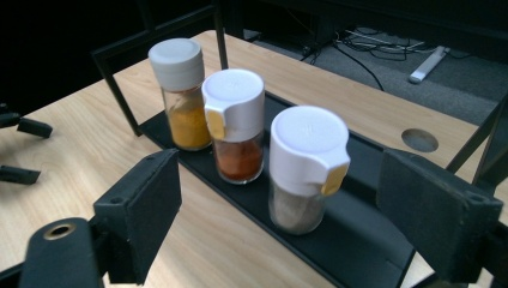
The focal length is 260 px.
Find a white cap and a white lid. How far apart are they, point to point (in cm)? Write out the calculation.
White cap: pixel (309, 157), depth ≈ 18.3 cm
White lid: pixel (175, 55), depth ≈ 27.3 cm
Difference in the image plane ≈ 15.9 cm
Depth difference = 27.3 - 18.3 = 9.0 cm
Straight-line distance = √(difference in the image plane² + depth difference²) = √(15.9² + 9.0²) = 18.3 cm
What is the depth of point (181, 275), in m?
0.266
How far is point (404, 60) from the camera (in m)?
1.712
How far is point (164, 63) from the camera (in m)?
0.266
